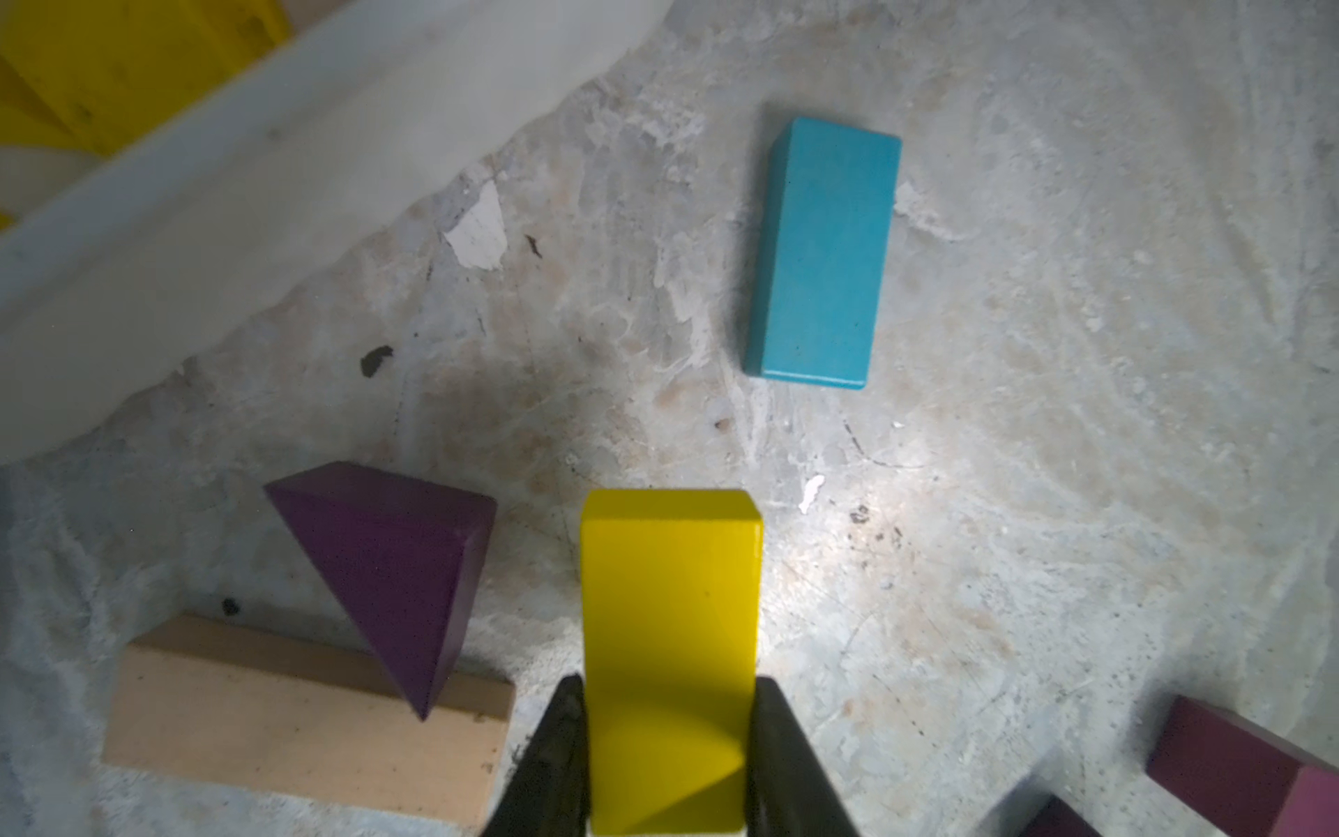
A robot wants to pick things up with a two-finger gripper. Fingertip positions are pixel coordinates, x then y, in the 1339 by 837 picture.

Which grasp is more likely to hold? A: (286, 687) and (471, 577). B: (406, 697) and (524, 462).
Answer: B

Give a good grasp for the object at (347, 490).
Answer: [[311, 623], [585, 490]]

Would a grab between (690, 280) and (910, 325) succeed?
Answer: Yes

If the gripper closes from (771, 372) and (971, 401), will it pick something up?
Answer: No

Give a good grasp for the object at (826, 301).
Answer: [[716, 252], [898, 282]]

